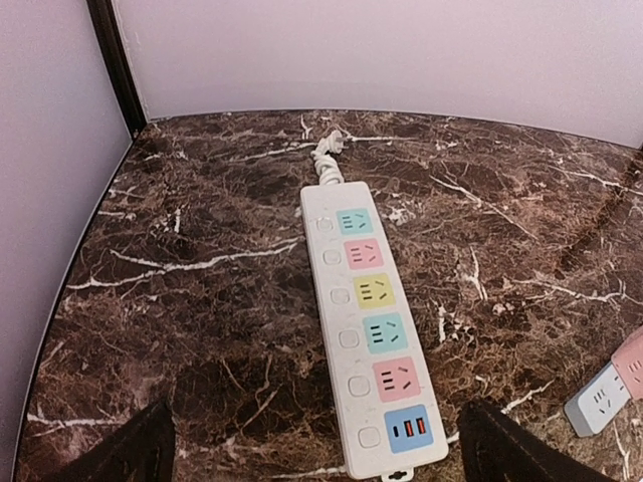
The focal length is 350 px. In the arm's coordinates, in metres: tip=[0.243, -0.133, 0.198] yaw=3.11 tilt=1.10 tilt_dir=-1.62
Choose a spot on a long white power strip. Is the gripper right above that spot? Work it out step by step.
Long white power strip: at (392, 431)
Going straight down, the gripper lands at: (311, 458)
Gap right in the image ~ 0.060 m
Gap up in the image ~ 0.017 m
Image right, in the arm's axes = (cos(yaw), sin(yaw)) = (cos(3.11), sin(3.11)) = (-1.000, 0.032)
Image up, in the arm's axes = (-sin(yaw), cos(yaw)) = (-0.032, -1.000)
Move = gap right * image right + gap up * image up = 0.060 * (-1.000, 0.032) + 0.017 * (-0.032, -1.000) = (-0.061, -0.015) m
Target = tip + move = (0.243, -0.133) + (-0.061, -0.015) = (0.182, -0.148) m
Distance to move = sqrt((-0.061)**2 + (-0.015)**2) = 0.063 m
Lined up (within 0.02 m)? 0.063 >= 0.02, so no
